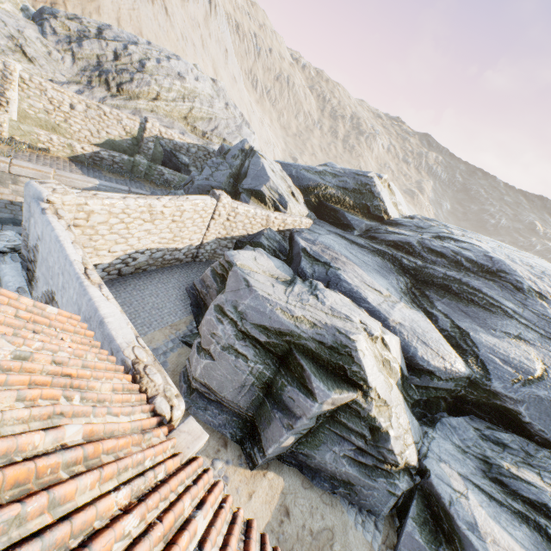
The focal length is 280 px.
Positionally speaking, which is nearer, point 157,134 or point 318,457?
point 318,457

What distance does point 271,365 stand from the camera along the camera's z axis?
6.88m

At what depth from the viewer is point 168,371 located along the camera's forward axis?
758cm

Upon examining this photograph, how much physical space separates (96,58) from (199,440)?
1015 inches

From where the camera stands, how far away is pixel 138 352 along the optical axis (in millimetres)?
4258

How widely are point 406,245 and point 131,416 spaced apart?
48.1ft

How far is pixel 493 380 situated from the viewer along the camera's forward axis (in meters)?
8.61

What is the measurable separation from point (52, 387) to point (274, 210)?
13.1 m

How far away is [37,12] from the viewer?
20266mm

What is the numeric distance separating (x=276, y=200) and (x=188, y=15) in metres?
69.2

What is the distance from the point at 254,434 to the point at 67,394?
5475mm

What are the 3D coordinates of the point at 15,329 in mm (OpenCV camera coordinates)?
(-2530, 525, 2686)

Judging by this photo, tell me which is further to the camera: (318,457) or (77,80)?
(77,80)

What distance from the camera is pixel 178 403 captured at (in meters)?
3.89

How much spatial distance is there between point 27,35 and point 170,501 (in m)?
25.4

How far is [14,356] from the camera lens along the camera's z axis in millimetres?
2357

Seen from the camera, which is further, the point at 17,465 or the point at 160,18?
the point at 160,18

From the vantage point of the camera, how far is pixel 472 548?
561cm

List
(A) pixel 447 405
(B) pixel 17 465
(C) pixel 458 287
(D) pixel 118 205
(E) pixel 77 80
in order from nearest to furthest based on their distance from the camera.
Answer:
(B) pixel 17 465
(D) pixel 118 205
(A) pixel 447 405
(C) pixel 458 287
(E) pixel 77 80

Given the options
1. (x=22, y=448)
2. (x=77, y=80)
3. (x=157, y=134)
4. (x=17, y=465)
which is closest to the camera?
(x=17, y=465)

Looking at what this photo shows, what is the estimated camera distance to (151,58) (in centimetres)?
2112

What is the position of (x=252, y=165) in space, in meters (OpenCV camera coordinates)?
(-1.26, -6.05, 15.17)

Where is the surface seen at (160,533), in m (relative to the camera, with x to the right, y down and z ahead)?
(-0.83, 1.85, 1.98)
